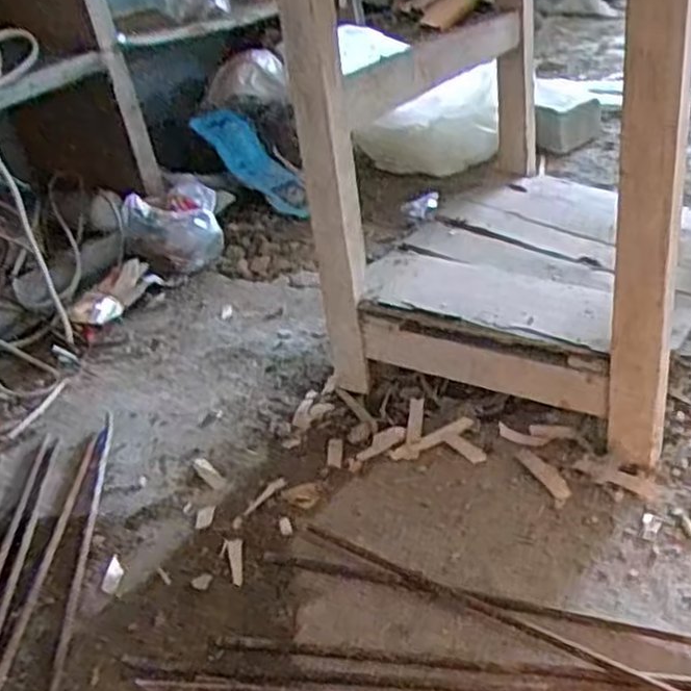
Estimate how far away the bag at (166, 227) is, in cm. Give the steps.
Edge pixels: (121, 231), (223, 232)
True size ≈ 19.1 cm
Apparent size = √((223 − 121)² + (232 − 231)²) = 102 px
Focal length ≈ 820 px
Depth = focal length × true size ÷ apparent size = 820 × 19.1 ÷ 102 = 153.5 cm
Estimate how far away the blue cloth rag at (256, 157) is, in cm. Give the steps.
Edge pixels: (205, 111), (305, 219)
True size ≈ 32.3 cm
Apparent size = √((305 − 205)² + (219 − 111)²) = 147 px
Depth = focal length × true size ÷ apparent size = 820 × 32.3 ÷ 147 = 180.2 cm
